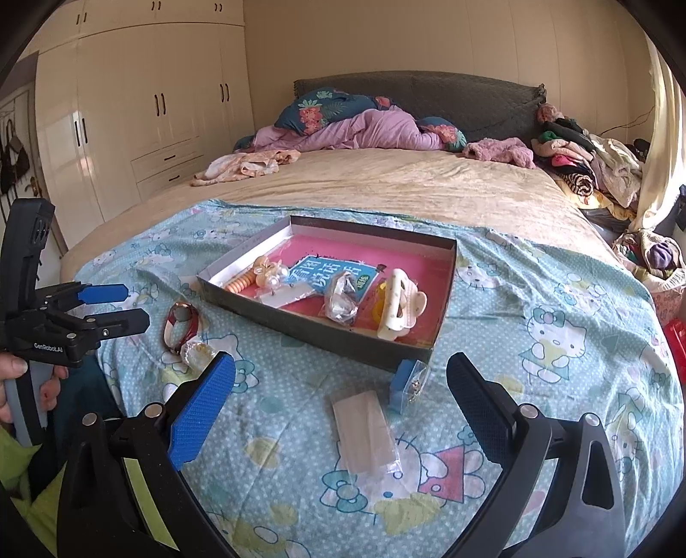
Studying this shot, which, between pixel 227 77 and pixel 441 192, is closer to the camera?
pixel 441 192

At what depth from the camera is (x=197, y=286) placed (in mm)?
363

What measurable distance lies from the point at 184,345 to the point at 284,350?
116mm

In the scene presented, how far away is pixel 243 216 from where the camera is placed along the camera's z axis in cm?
59.7

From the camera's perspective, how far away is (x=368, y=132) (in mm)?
1369

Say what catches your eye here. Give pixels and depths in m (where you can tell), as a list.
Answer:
- dark shallow box (300,331): 0.260 m
- flat clear packet (367,429)
- small blue box (404,384): 0.185 m
- brown strap watch (182,328): 0.301 m

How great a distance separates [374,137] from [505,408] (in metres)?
1.581

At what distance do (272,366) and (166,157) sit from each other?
2.446 m

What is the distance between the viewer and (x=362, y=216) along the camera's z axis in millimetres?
529

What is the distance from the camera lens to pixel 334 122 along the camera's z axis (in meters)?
1.377

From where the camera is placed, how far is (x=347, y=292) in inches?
11.36

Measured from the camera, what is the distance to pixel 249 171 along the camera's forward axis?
3.399 ft

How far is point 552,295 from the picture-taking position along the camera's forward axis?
0.288 meters

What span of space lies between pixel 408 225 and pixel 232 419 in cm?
43.4

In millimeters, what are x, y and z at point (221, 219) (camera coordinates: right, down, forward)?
(-299, -156, 598)

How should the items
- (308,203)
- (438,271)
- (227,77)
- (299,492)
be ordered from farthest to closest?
(227,77) → (308,203) → (438,271) → (299,492)

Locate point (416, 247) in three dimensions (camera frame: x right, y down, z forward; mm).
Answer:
(118, -54, 395)
